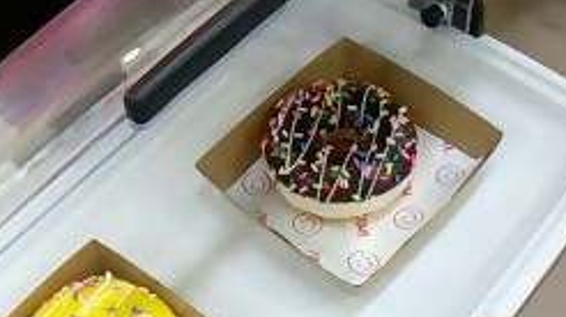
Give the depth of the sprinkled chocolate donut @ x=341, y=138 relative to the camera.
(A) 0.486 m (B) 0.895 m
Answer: A
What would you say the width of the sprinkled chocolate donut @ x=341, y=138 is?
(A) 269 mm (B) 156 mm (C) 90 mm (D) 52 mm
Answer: C
